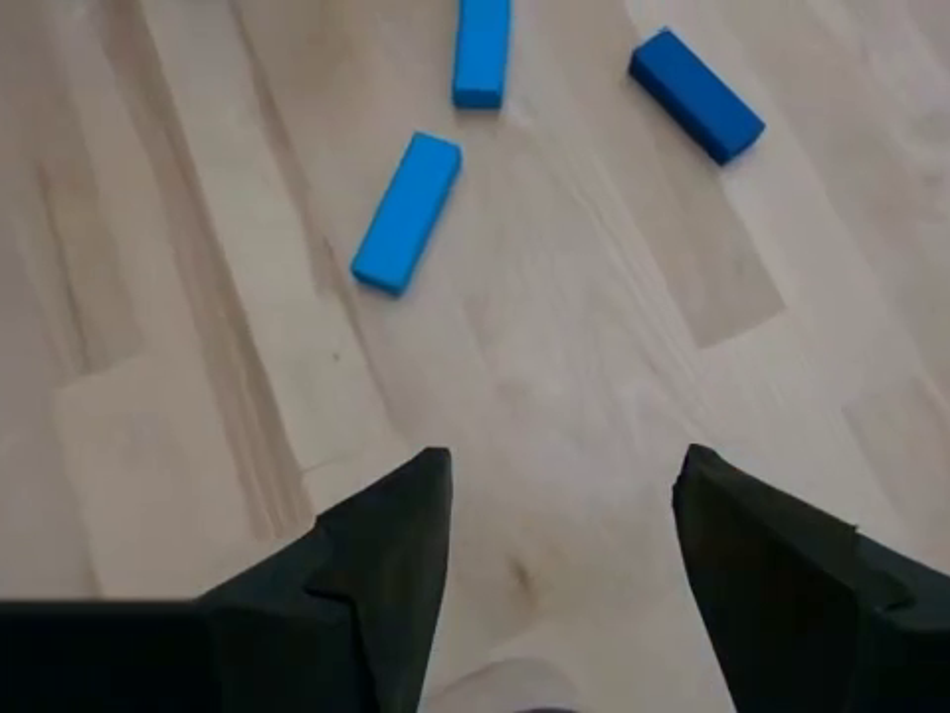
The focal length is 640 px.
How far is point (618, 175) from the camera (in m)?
0.315
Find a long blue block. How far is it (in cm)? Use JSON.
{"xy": [715, 117], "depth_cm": 30.7}
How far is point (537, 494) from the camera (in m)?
0.281
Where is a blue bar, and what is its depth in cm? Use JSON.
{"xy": [390, 250], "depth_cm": 29.0}
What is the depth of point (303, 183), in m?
0.312
